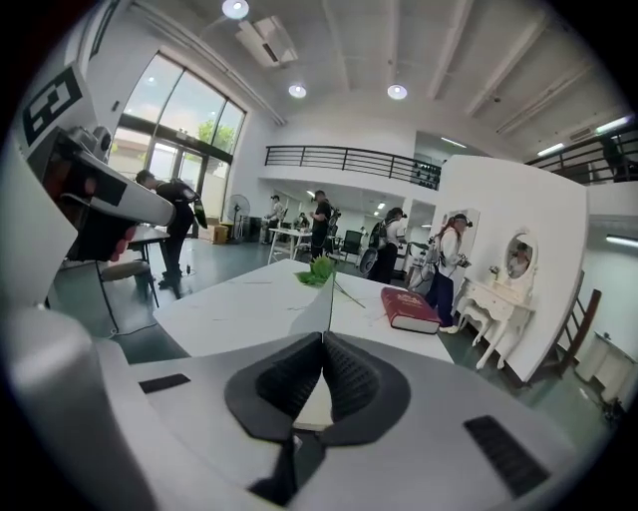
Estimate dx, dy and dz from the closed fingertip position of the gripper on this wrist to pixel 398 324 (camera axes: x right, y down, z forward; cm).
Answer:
(21.9, 14.5, 28.0)

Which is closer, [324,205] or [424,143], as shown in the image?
[324,205]

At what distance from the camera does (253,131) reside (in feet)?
12.74

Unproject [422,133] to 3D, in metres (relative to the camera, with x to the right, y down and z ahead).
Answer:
(3.259, -4.089, 3.661)

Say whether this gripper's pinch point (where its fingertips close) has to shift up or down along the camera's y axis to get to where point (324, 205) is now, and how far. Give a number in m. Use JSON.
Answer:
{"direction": "up", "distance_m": 0.990}

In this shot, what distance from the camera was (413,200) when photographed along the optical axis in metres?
4.01

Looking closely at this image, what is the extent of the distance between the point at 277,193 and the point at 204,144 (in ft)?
10.64

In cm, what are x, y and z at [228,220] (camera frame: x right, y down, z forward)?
(-294.4, -110.4, 413.5)

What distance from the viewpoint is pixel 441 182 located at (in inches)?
139.51

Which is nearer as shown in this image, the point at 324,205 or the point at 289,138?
the point at 324,205

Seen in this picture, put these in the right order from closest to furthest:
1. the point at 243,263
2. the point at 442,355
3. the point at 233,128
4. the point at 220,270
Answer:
the point at 442,355
the point at 220,270
the point at 243,263
the point at 233,128

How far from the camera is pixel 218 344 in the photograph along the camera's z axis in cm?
22.2

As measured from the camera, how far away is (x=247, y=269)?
2.57m

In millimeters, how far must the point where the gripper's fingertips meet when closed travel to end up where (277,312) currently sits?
307

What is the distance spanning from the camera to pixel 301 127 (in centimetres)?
434.2

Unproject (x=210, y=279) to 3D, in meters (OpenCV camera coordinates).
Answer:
(-1.685, 0.358, 1.919)

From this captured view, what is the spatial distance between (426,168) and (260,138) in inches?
220.11

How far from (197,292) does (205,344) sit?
213mm

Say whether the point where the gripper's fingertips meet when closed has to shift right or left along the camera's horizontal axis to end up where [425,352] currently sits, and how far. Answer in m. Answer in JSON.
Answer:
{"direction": "right", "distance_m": 0.257}

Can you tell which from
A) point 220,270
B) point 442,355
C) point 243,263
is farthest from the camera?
point 243,263

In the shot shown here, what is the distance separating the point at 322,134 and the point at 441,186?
4.10 metres

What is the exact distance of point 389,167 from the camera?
4.08 metres

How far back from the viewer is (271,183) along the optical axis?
17.657 feet

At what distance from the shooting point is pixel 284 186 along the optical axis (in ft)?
18.25

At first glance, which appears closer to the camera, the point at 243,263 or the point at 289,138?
the point at 243,263

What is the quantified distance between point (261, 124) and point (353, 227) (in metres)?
5.09

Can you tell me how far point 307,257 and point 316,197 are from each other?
1771 mm
